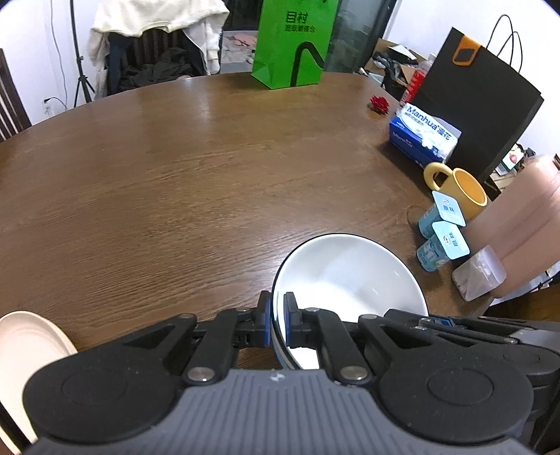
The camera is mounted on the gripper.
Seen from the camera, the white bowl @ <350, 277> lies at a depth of 0.19 metres.
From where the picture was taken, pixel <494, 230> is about 0.32 metres away.
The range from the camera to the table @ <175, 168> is 0.39 metres.
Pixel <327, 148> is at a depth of 0.49 metres.
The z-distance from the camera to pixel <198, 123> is 0.47 metres.
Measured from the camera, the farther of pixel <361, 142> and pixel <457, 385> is pixel <361, 142>.
